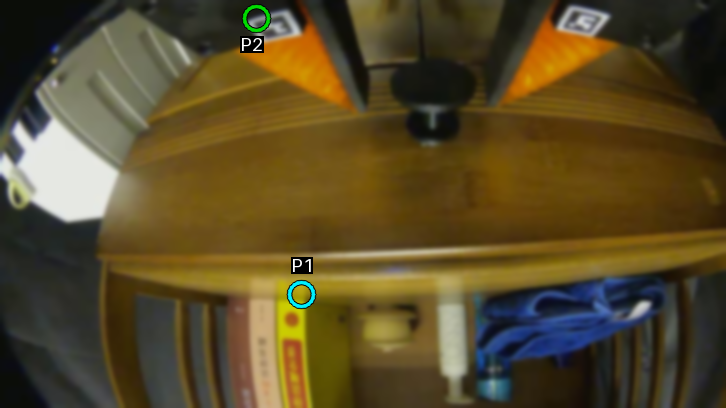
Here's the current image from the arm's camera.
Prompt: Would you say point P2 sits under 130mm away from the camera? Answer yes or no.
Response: Yes.

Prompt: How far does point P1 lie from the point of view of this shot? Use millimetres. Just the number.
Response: 240

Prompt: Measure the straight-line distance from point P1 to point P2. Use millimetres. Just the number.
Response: 228

